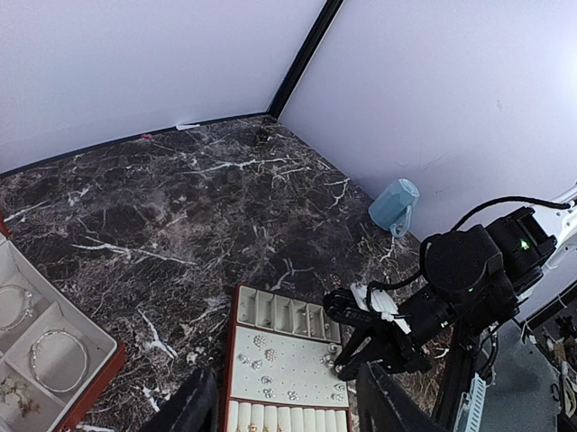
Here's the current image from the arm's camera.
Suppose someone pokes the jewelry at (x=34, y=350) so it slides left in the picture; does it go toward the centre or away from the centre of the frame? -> Away from the centre.
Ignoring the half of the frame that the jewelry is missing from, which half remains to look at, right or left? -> Left.
